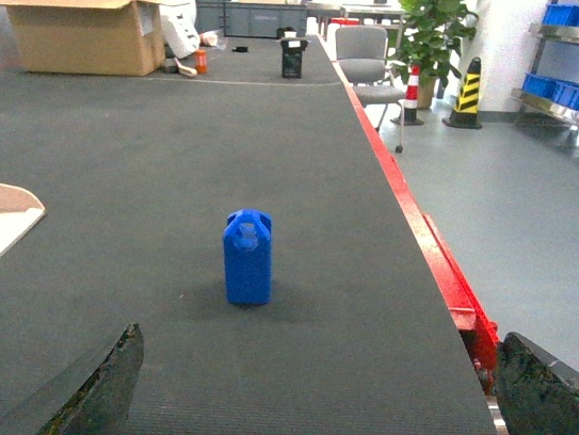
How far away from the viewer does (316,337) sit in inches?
16.36

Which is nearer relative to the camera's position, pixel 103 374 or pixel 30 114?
pixel 103 374

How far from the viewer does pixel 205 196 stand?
699mm

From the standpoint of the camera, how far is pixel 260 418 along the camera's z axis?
33.9cm

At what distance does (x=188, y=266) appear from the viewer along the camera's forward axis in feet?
1.685

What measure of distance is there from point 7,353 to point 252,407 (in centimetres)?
23.4

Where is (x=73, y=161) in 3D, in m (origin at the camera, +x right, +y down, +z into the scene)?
(-0.416, -0.107, 0.813)

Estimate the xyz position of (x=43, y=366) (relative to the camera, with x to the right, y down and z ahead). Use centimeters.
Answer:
(-22.0, 13.3, 36.9)

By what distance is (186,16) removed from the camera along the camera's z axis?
7.087ft

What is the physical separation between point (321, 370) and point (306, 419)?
0.166 ft

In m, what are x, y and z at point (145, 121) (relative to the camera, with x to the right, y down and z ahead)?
(-0.361, -0.242, 1.073)

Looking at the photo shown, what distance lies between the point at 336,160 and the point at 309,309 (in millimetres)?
482

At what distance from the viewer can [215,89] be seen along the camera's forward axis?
4.787 ft

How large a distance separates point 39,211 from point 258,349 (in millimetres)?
413

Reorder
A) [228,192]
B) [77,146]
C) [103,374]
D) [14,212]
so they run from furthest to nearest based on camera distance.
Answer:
[77,146], [228,192], [14,212], [103,374]

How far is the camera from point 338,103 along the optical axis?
4.313 feet

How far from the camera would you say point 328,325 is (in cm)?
43.0

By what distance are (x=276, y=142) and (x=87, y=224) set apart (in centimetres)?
48.1

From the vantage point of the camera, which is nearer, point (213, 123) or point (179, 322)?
point (179, 322)

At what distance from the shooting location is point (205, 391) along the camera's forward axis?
0.355 metres

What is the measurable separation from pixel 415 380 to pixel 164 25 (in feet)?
6.443

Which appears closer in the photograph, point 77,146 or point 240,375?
point 240,375

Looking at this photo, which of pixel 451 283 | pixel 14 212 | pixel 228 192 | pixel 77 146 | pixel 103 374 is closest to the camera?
pixel 103 374
